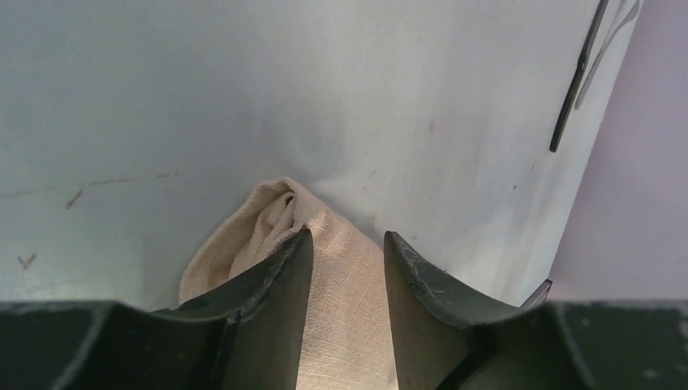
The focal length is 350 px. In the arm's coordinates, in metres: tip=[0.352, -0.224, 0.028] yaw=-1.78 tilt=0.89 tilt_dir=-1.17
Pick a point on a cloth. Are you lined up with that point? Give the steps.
Cloth: at (347, 355)
Going straight down, the gripper lands at: (331, 232)
Error right in the picture ≈ 0.002 m
Error up in the picture ≈ -0.070 m
Picture right, in the arm's axes = (cos(yaw), sin(yaw)) = (cos(-1.78), sin(-1.78)) = (-0.208, -0.978)
Picture up, in the arm's axes = (-sin(yaw), cos(yaw)) = (0.978, -0.208)
Move = error right × picture right + error up × picture up = 0.002 × (-0.208, -0.978) + (-0.070) × (0.978, -0.208) = (-0.069, 0.013) m
Target = tip + move = (0.352, -0.224) + (-0.069, 0.013) = (0.283, -0.211) m
Distance to move = √((-0.069)² + 0.013²) = 0.070 m
Lined up (within 0.02 m)? 0.070 ≥ 0.02, so no
